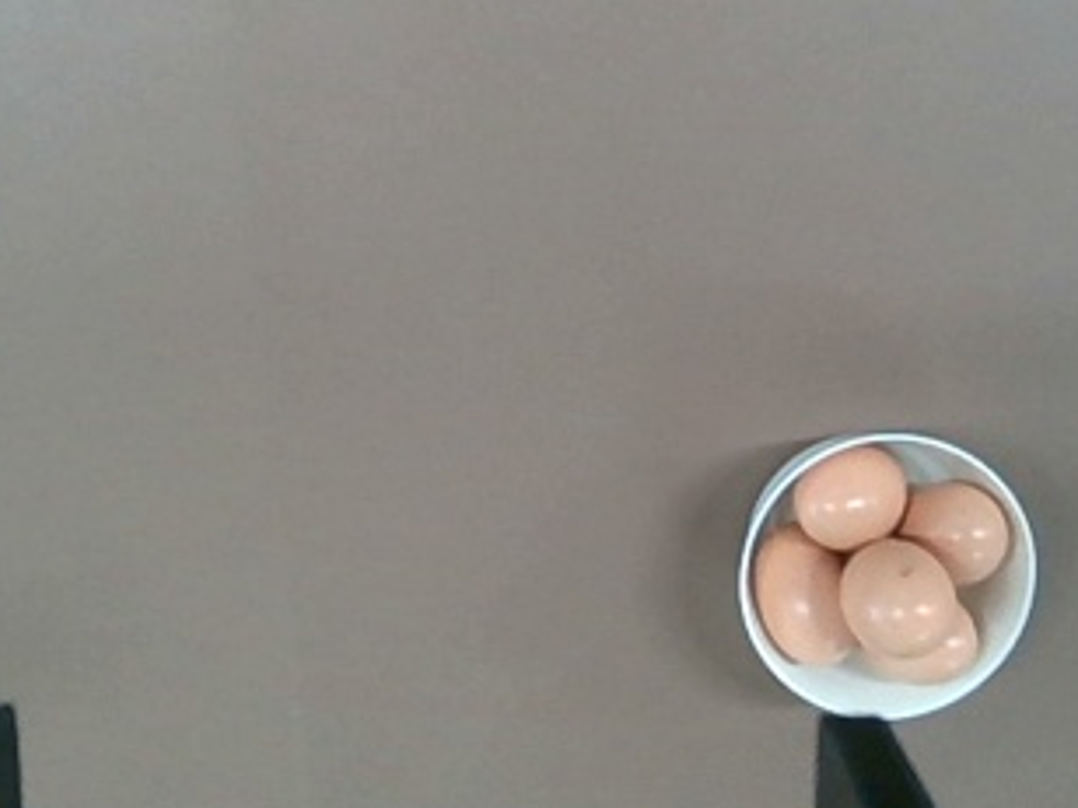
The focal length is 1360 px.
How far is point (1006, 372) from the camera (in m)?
0.573
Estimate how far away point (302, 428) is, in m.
0.572
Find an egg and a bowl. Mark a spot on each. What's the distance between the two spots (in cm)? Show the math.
Egg: at (848, 498), depth ≈ 53.1 cm
Bowl: at (925, 456), depth ≈ 55.3 cm
Offset in the image plane ≈ 3.9 cm
Depth offset = 55.3 - 53.1 = 2.2 cm
Total distance = √(offset in the image plane² + depth offset²) = √(3.9² + 2.2²) = 4.5 cm
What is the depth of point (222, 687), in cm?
58.6
